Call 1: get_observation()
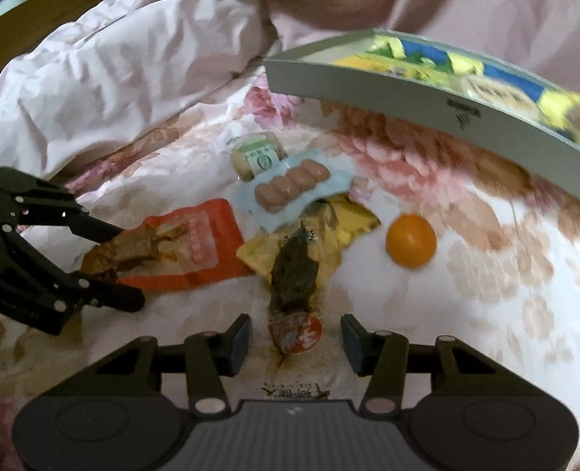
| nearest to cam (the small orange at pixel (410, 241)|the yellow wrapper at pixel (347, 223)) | the small orange |
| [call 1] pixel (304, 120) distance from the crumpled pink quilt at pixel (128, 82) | 8.4 inches |
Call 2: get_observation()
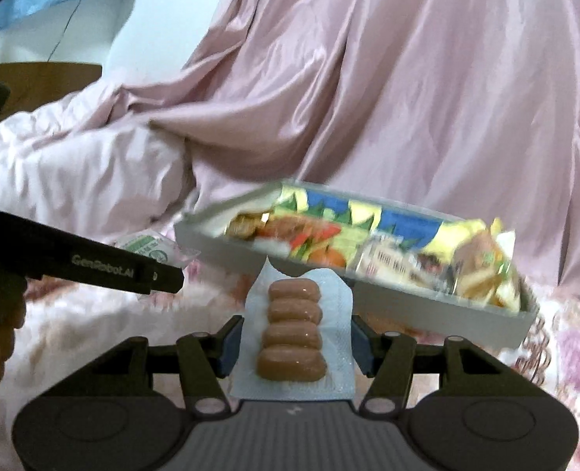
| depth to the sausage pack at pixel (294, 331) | 4.7 inches |
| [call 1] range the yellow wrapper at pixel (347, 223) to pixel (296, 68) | 5.5 inches |
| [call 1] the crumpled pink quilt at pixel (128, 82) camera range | 10.3 inches |
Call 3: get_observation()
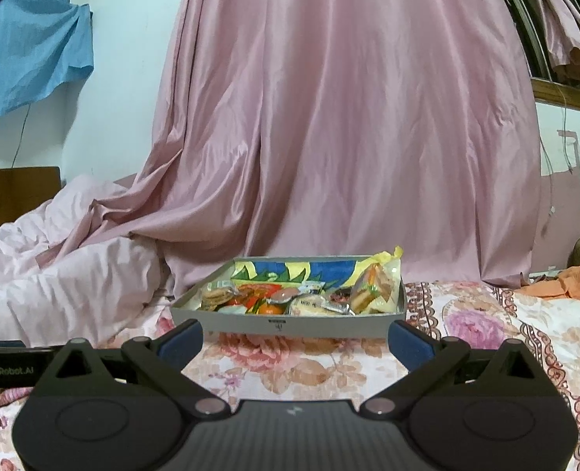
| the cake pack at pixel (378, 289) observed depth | 13.2 inches |
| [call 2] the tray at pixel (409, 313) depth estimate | 7.7 inches |
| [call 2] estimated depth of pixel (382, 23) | 16.2 inches |
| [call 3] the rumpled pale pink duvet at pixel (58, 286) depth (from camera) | 13.8 inches |
